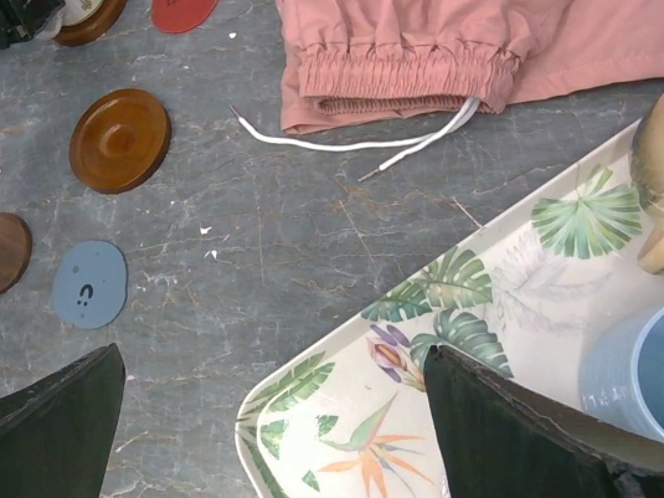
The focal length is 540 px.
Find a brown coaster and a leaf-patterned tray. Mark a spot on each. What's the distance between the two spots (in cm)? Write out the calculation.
Brown coaster: pixel (121, 135), depth ~ 52.4 cm
Leaf-patterned tray: pixel (515, 299), depth ~ 37.6 cm
Difference across the image ~ 35.8 cm
Depth difference = 52.4 - 37.6 = 14.8 cm
Distance = sqrt(difference across the image**2 + depth difference**2) = sqrt(35.8**2 + 14.8**2) = 38.7 cm
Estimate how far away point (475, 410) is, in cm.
11.2
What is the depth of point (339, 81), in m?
0.41
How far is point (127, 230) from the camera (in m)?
0.50
